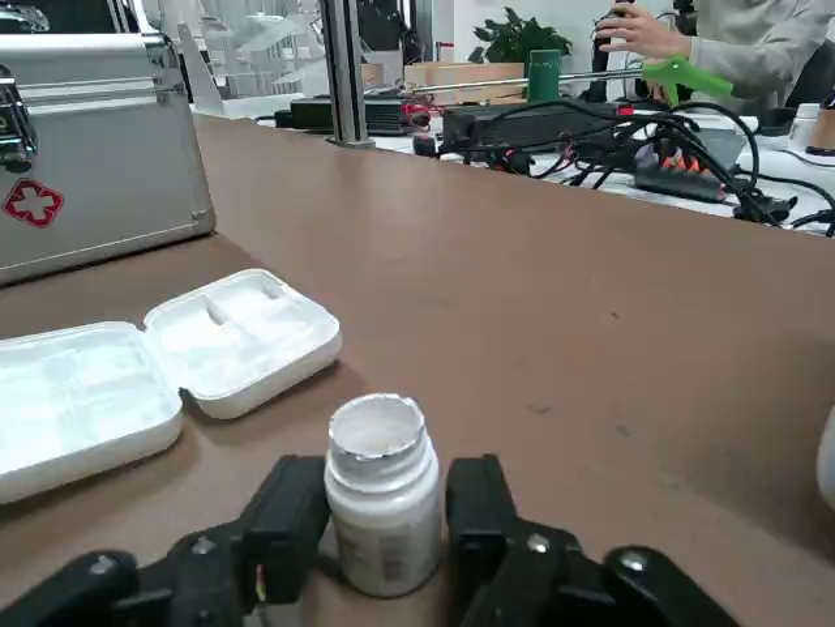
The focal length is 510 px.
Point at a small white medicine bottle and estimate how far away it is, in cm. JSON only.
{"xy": [381, 502], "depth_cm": 13.0}
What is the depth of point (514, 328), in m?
0.287
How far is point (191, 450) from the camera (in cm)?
20.9
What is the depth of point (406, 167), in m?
0.653
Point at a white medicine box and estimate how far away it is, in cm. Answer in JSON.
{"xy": [158, 359], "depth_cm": 24.5}
